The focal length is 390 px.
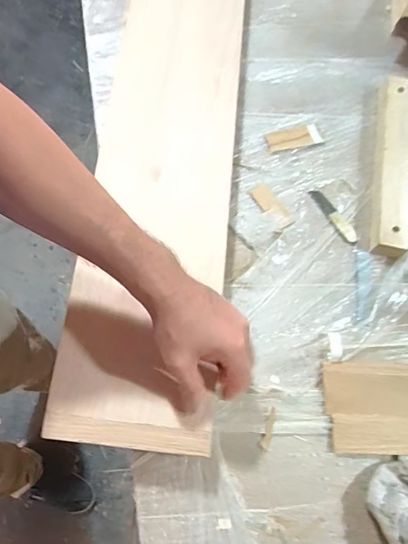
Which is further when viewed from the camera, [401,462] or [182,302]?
[401,462]

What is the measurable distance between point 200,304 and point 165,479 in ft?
0.664

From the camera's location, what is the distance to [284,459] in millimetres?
429

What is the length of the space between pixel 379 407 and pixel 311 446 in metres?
0.092

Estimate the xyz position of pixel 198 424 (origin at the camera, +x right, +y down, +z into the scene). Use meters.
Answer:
(-0.007, 0.160, 0.391)

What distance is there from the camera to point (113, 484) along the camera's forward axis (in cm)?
105.9

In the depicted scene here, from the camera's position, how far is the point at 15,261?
1.333 metres

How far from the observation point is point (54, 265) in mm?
1342

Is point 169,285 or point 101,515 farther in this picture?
point 101,515

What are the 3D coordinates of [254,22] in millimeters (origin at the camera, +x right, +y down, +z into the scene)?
(75, -391, 697)

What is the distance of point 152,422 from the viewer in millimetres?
388

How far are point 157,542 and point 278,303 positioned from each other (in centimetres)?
30.8

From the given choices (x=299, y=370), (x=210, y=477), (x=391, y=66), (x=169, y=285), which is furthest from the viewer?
(x=391, y=66)

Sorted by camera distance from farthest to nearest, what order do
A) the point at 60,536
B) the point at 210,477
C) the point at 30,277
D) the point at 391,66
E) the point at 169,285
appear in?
1. the point at 30,277
2. the point at 60,536
3. the point at 391,66
4. the point at 210,477
5. the point at 169,285

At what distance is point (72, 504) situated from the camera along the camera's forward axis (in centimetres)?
100.2

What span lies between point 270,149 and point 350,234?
166mm

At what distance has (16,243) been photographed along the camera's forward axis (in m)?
1.355

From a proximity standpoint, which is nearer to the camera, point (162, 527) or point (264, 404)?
point (162, 527)

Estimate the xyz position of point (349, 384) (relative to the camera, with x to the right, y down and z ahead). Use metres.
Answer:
(0.169, 0.134, 0.467)

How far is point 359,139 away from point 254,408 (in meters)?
0.415

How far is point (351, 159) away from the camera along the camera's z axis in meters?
0.603

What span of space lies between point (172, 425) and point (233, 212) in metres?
0.298

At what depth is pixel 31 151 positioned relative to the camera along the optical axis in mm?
310
